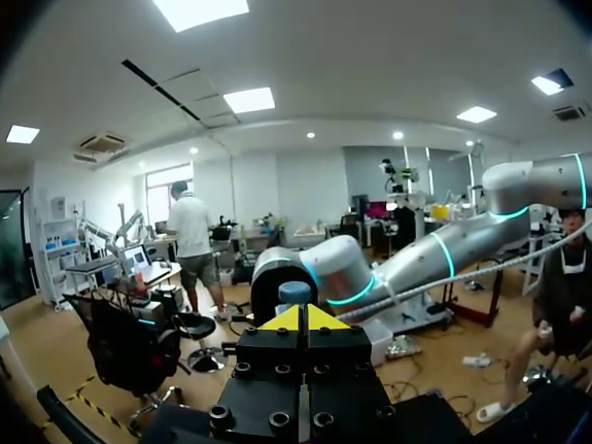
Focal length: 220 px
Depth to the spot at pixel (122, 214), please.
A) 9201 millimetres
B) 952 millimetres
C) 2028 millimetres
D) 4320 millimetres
C)
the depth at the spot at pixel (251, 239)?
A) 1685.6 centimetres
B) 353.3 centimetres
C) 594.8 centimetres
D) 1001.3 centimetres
B)
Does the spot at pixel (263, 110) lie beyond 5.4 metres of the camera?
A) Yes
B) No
B)
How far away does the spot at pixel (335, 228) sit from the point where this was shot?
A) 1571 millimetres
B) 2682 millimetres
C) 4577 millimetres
C)
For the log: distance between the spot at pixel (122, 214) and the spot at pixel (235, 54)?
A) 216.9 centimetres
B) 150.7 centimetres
A)
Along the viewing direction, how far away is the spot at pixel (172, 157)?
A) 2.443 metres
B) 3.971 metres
B)
